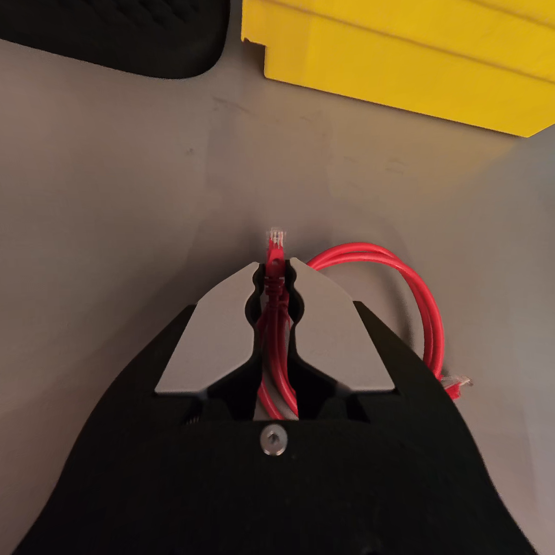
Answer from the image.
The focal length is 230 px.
the surface at x=26, y=248-to-surface at x=463, y=81 depth gap = 4.3cm.
Distance (the yellow bin located at x=405, y=60, the grey table located at x=150, y=195) = 20.0cm.
point-to-point distance the surface at x=26, y=248–the surface at x=56, y=90 = 10.7cm.
the surface at x=543, y=336 depth value = 19.4cm.
viewer distance to the grey table located at x=150, y=195 = 15.2cm.
nearer item, the surface at x=18, y=417 vs the yellow bin located at x=405, y=60 = The surface at x=18, y=417.
farther one between the surface at x=154, y=385 and the surface at x=56, y=90 = The surface at x=56, y=90.
